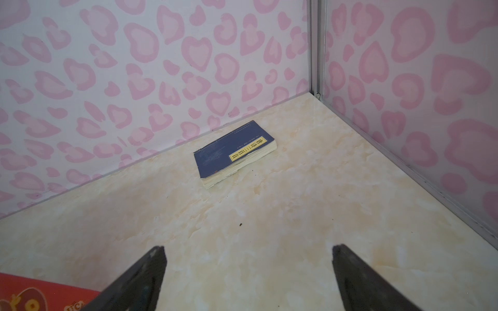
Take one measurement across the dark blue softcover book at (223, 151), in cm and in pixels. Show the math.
Real size ≈ 18.3 cm
Edges: (197, 166), (264, 130)
Apparent size = √((264 − 197)² + (166 − 130)²) = 76 px
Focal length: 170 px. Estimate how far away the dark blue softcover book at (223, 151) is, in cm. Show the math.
Depth = focal length × real size ÷ apparent size = 170 × 18.3 ÷ 76 = 40.9 cm
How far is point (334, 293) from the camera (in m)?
0.215
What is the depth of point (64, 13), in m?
0.339
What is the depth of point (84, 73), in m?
0.400
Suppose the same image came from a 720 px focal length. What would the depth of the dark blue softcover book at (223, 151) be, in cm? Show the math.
Depth = focal length × real size ÷ apparent size = 720 × 18.3 ÷ 76 = 173.4 cm
